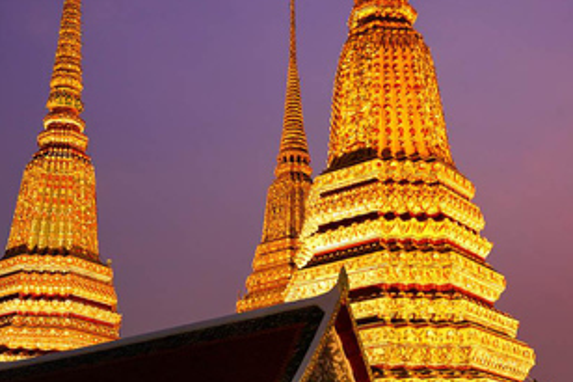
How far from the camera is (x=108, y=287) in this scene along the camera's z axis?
140 feet

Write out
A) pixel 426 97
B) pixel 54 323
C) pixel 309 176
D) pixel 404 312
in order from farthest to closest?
pixel 309 176 → pixel 54 323 → pixel 426 97 → pixel 404 312

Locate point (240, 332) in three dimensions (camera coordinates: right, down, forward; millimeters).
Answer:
(-909, 2845, 20379)

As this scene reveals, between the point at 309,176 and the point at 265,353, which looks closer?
the point at 265,353

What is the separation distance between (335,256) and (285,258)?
53.0ft

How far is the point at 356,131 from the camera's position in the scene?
32.7 m

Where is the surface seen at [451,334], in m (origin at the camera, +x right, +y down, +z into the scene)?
(4.60, 3.99, 27.99)

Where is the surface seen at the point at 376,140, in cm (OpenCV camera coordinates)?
(292, -162, 3223)

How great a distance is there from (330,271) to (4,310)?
16355mm

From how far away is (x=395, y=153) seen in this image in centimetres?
3188

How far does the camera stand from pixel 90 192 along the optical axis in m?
43.8

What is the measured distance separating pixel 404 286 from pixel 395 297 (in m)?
0.50

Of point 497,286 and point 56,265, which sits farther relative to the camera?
point 56,265

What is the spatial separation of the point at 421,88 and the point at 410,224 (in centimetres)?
541

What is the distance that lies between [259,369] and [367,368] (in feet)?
8.43

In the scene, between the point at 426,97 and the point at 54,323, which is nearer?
the point at 426,97

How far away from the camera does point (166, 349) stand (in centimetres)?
2150

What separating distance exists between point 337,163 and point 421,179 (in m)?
3.02

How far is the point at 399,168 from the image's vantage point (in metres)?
31.2

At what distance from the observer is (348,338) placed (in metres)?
20.0

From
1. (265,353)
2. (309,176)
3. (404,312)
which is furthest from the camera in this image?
(309,176)

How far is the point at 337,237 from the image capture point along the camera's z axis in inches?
1220

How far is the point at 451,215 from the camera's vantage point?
3085 centimetres
